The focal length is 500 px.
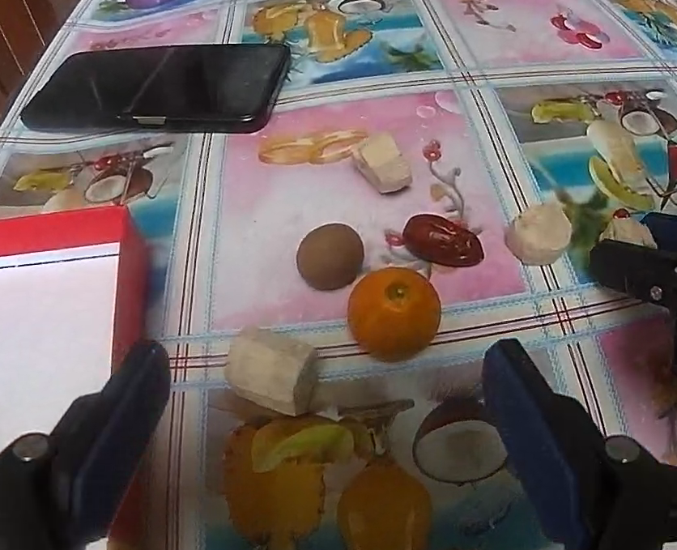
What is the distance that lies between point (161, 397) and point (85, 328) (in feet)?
0.322

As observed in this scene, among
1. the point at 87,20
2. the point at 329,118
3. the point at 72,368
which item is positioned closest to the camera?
the point at 72,368

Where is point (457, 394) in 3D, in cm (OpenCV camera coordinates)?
(4.1, 4.1, 16.5)

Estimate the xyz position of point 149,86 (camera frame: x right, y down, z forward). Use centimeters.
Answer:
(-11.2, -10.9, 26.4)

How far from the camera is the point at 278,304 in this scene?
19.2cm

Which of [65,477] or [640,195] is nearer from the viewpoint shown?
[65,477]

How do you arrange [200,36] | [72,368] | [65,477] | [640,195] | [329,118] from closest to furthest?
[65,477] → [72,368] → [640,195] → [329,118] → [200,36]

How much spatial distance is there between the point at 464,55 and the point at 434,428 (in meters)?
0.219

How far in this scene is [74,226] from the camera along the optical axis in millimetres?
184

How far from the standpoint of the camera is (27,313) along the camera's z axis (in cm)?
18.4

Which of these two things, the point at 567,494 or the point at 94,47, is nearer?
the point at 567,494

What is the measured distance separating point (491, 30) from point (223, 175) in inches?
7.89

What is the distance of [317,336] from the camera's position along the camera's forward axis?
0.599ft

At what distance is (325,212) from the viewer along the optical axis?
0.705 feet

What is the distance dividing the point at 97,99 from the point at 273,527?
0.827 ft

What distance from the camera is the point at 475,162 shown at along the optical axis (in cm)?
22.3

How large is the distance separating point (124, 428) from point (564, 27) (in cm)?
34.2

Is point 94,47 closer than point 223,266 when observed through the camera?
No

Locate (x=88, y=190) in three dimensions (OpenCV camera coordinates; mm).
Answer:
(-133, -42, 238)

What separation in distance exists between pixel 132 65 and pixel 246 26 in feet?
0.291

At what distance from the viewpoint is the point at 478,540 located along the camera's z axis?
136mm

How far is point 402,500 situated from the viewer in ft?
0.480

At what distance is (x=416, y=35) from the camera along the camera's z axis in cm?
28.9
